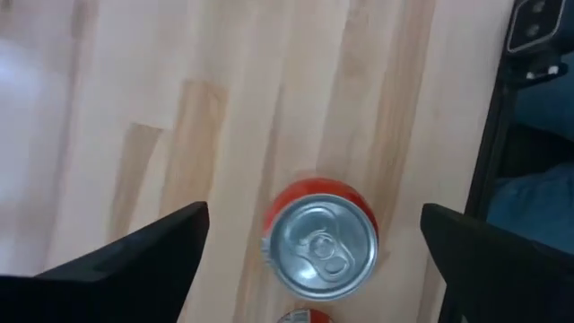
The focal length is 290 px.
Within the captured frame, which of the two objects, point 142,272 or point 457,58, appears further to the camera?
point 457,58

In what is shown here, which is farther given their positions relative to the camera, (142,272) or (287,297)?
(287,297)

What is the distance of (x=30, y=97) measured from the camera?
0.262 meters

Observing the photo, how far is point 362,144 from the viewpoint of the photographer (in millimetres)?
262

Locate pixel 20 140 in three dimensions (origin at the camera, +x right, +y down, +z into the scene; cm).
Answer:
(-24.8, -2.2, 26.4)

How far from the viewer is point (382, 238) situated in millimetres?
265

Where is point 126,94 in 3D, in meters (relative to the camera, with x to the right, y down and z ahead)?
(-0.148, -0.063, 0.261)

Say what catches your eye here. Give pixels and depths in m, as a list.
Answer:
- red can (320, 244): 0.143 m

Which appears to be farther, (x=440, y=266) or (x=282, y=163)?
(x=282, y=163)

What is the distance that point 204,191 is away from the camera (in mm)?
265

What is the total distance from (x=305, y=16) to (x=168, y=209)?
0.214 metres

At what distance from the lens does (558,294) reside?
58 mm

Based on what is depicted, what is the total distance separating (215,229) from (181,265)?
0.614ft

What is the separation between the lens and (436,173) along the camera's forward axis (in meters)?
0.262

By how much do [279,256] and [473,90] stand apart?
23.4 centimetres

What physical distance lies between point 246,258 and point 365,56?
0.212m

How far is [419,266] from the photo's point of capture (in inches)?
10.48

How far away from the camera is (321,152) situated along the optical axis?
0.262 m
